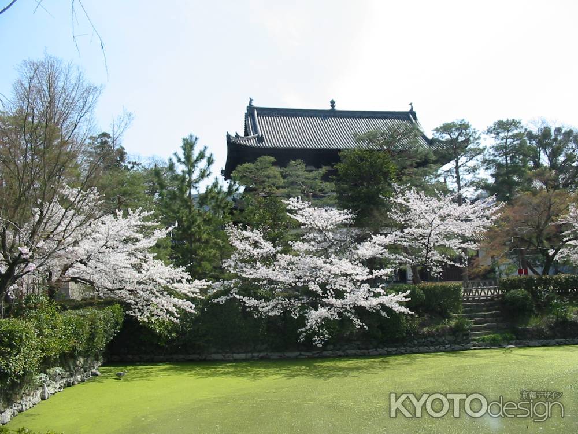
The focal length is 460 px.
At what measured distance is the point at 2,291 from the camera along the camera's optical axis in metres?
6.73

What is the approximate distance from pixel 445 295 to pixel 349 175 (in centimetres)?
419

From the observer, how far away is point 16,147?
22.6 ft

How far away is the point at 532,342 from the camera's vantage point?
12039mm

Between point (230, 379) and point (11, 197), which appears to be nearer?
point (11, 197)

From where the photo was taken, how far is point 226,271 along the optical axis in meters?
12.4

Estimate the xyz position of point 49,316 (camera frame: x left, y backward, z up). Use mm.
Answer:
(3700, -7172, -1540)

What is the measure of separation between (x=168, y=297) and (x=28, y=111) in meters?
4.79

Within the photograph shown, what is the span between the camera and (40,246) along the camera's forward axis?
766 centimetres

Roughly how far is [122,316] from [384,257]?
666cm

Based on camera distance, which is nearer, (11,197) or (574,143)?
(11,197)

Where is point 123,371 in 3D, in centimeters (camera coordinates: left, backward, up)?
(339, -951, -315)

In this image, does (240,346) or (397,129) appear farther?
(397,129)

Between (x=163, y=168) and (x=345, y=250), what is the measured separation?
14.0 m

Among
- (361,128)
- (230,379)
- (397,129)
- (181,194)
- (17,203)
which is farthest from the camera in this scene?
(361,128)

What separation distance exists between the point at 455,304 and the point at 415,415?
778cm

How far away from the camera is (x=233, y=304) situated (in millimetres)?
11281

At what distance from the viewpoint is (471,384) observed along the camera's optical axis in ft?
23.3

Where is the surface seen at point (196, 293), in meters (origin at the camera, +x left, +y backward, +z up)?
(2.31, -11.55, -1.90)

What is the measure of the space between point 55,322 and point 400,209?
9230mm

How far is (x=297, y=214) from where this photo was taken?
12375 millimetres

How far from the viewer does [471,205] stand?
13617 mm

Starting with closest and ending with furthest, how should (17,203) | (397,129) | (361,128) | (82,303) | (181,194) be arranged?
(17,203)
(82,303)
(181,194)
(397,129)
(361,128)
